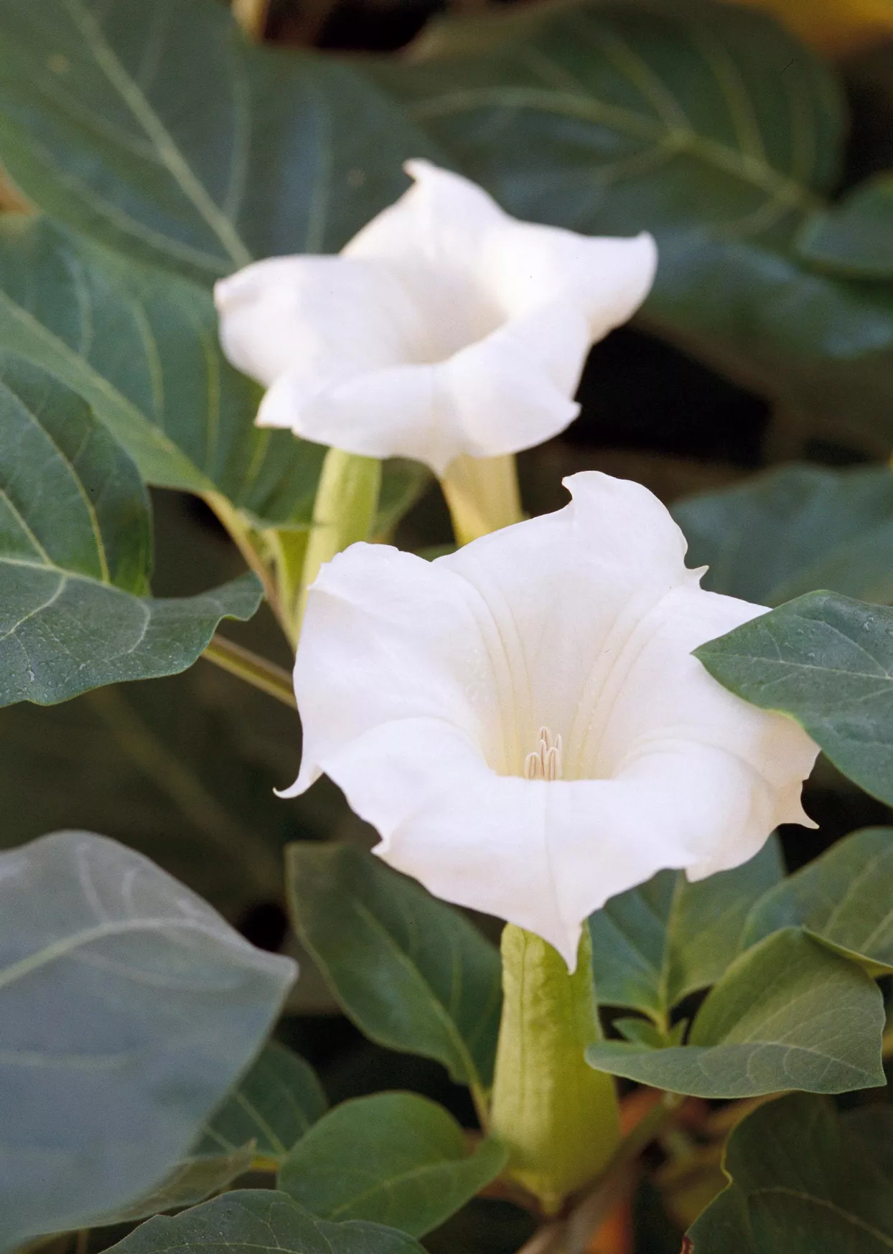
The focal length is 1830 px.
Looking at this photo, what's the depth of the large green leaf at <398, 958> (cm)? Just the number. 40.4
